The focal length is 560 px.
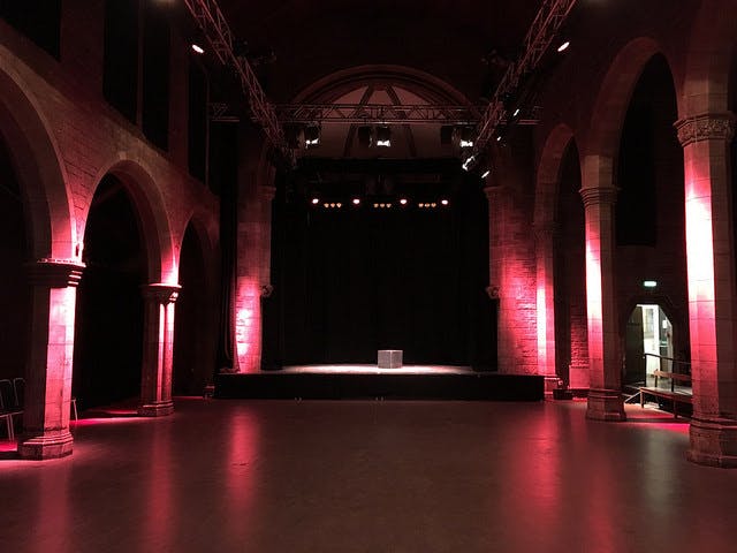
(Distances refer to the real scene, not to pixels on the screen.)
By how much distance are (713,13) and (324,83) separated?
30.9 feet

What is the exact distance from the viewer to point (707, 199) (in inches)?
262

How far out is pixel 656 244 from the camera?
13.6 metres

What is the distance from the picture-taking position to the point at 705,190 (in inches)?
263

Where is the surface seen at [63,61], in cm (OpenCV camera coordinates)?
(-372, -262, 685)

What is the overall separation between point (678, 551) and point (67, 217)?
23.1 feet

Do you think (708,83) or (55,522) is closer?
(55,522)

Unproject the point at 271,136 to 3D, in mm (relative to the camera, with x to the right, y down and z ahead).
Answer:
(-2086, -3000, 12039)

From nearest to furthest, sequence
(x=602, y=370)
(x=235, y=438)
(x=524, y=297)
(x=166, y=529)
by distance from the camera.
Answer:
1. (x=166, y=529)
2. (x=235, y=438)
3. (x=602, y=370)
4. (x=524, y=297)

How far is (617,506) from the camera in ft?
15.9

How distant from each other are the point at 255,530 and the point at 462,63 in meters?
12.7

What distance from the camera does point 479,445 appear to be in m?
7.49

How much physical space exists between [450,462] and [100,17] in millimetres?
7523

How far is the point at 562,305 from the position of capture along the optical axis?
1313 centimetres

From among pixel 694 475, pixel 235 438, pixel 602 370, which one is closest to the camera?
pixel 694 475

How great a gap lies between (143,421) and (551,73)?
9089 mm

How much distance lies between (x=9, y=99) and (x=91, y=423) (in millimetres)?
5402

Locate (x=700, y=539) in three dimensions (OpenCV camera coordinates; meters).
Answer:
(2.41, 1.91, 4.08)

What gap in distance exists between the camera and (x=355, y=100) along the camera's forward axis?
55.5ft

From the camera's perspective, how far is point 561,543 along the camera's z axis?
3.95 metres

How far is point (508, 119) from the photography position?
35.6 ft

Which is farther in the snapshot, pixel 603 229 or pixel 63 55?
pixel 603 229
